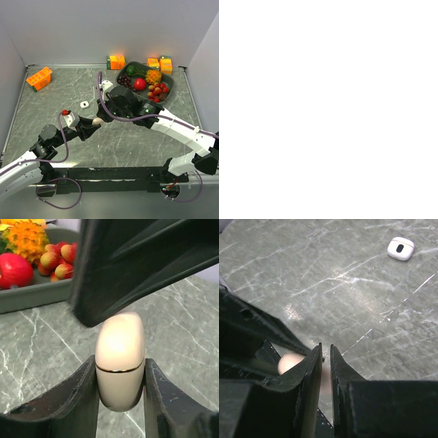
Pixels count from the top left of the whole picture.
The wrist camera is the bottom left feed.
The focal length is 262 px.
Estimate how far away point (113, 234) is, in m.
0.106
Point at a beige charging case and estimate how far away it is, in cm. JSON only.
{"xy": [119, 350], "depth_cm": 11.6}
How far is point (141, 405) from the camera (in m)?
0.410
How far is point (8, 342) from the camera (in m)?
0.466
